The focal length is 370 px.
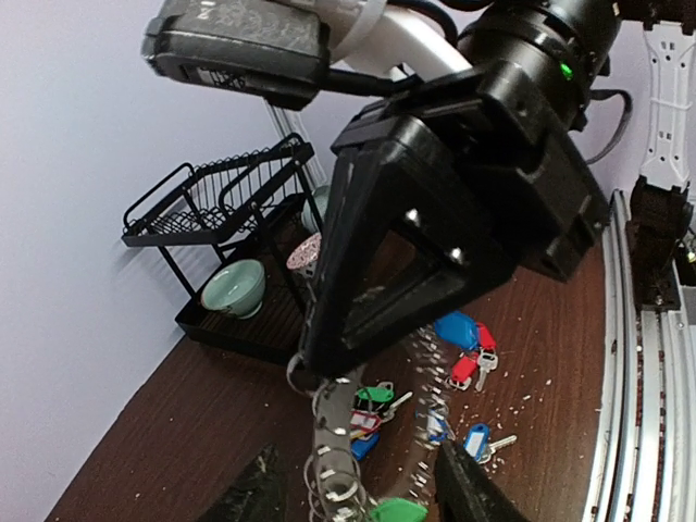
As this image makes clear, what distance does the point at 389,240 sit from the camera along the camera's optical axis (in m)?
0.69

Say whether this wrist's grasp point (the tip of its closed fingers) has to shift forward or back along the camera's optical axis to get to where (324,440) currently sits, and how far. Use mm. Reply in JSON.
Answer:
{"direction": "forward", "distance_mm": 38}

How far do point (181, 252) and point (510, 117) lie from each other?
68.4cm

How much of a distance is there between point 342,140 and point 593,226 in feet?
0.32

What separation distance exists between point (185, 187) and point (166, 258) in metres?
0.13

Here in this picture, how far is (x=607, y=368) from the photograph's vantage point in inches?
13.90

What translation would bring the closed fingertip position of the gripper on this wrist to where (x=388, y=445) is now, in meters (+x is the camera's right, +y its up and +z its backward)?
(0.033, -0.143, -0.287)

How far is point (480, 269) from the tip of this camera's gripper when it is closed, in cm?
7.0

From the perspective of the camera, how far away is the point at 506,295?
49.6cm

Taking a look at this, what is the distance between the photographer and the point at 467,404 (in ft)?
1.28

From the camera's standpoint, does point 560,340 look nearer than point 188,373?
Yes

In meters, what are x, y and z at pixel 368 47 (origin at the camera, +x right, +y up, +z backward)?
(0.003, 0.067, -0.096)

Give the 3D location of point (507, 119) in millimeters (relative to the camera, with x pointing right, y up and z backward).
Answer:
(34, 35, -75)

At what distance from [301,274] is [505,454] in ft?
1.29

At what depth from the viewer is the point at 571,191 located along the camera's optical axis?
0.277ft

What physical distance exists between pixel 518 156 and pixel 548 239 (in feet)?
0.09

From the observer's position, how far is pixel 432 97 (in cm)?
9.6

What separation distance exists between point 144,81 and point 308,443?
2.198 ft

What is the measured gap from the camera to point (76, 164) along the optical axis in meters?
0.46

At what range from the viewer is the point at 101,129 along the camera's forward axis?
19.26 inches

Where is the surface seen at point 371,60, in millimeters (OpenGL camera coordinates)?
(4, 65, -100)

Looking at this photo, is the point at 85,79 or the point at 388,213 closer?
the point at 388,213

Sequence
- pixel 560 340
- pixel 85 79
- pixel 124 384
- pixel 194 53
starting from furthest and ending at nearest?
pixel 124 384
pixel 85 79
pixel 560 340
pixel 194 53

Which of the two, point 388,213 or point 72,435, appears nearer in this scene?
point 388,213

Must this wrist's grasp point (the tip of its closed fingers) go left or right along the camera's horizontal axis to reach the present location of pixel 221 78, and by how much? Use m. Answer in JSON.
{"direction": "left", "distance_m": 0.039}

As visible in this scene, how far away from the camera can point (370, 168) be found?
97 mm

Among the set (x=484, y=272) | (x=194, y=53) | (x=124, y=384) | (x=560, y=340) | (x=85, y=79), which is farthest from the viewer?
(x=124, y=384)
